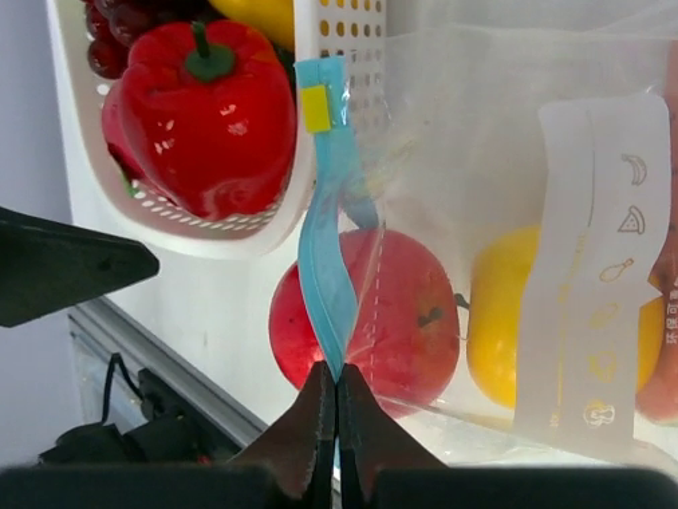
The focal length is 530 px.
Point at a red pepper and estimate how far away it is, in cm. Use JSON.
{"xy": [208, 110], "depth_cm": 20.5}
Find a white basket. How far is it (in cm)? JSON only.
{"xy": [339, 10], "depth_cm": 22.5}
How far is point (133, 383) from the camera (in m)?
0.628
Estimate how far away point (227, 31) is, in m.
0.223
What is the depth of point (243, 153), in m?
0.218
